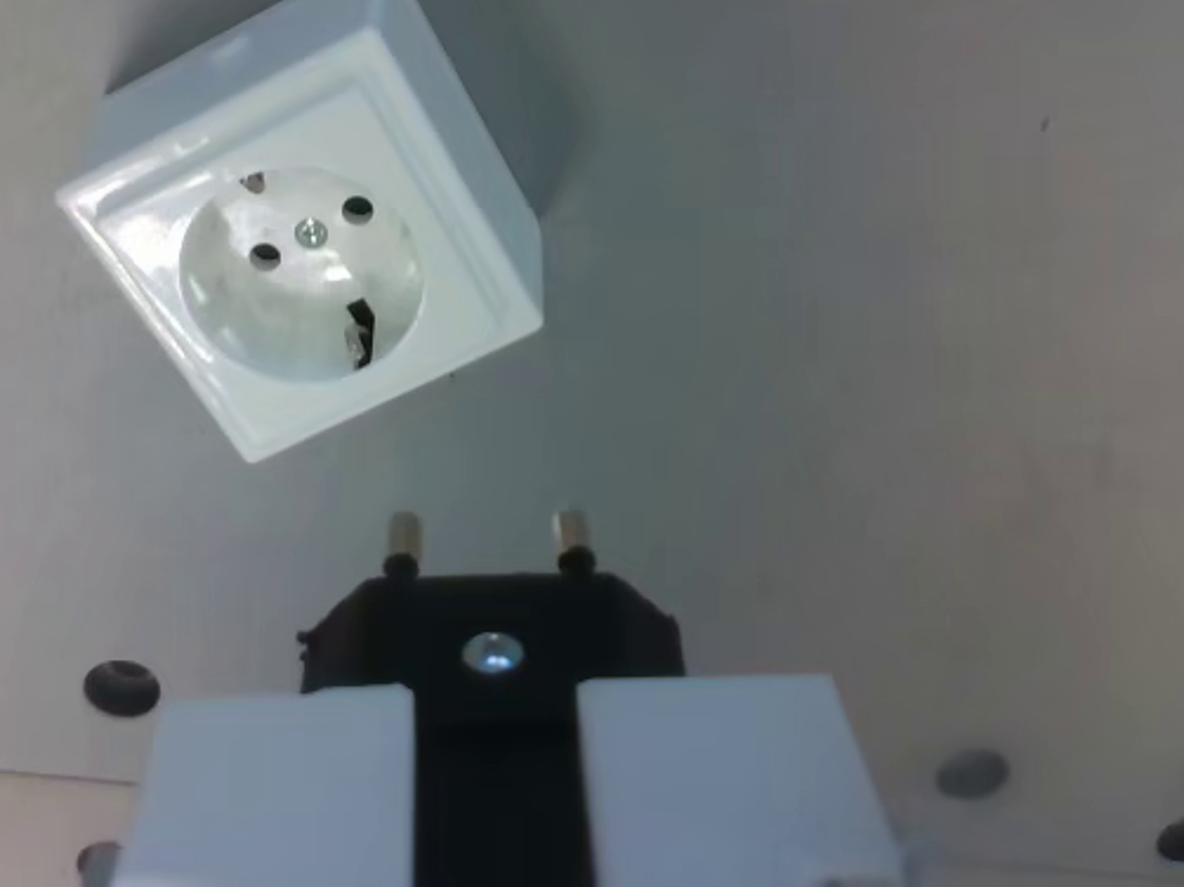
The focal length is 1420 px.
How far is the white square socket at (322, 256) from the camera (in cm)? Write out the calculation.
True size ≈ 7.4 cm
Edge pixels: (205, 43), (398, 394)
Apparent size = √((398 - 205)² + (394 - 43)²) = 401 px
Depth = focal length × true size / apparent size = 1420 × 7.4 / 401 = 26.2 cm
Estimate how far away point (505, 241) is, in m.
0.241
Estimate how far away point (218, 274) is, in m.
0.248
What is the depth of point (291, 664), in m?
0.341
